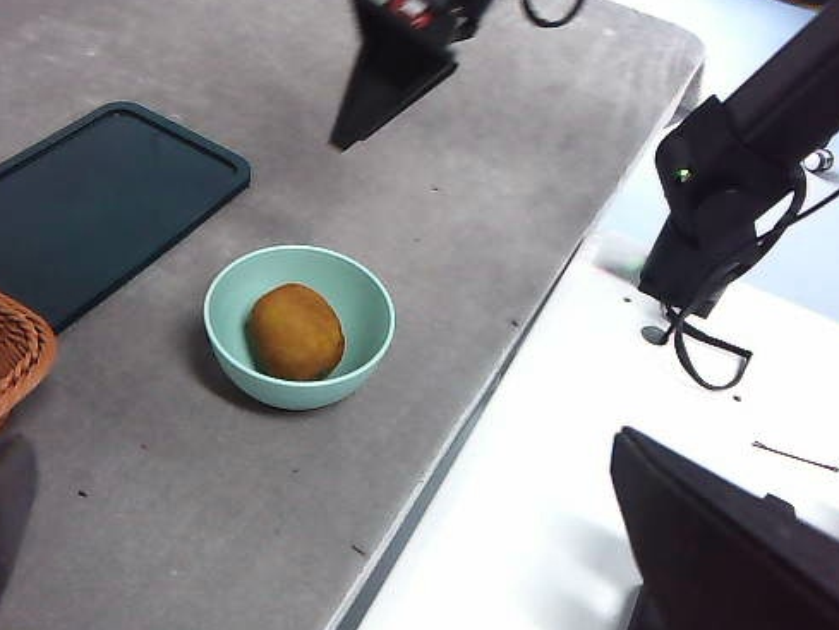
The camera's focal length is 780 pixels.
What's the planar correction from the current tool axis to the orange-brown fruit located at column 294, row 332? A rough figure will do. Left 2 centimeters and down 14 centimeters.
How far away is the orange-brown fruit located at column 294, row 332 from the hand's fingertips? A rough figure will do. 37 centimeters.
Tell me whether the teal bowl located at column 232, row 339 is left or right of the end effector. Left.
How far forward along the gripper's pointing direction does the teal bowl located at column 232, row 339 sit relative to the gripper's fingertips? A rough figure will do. 36 centimeters.
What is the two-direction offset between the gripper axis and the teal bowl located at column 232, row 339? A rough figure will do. Left 6 centimeters and down 15 centimeters.
